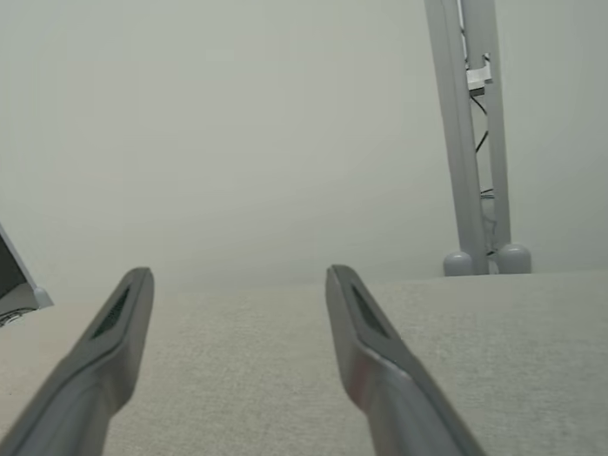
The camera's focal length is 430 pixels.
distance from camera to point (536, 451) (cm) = 22.6
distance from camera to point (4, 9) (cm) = 70.0
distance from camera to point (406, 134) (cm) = 61.3
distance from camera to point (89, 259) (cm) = 91.0
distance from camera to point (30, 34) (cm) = 71.2
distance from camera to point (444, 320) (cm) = 35.4
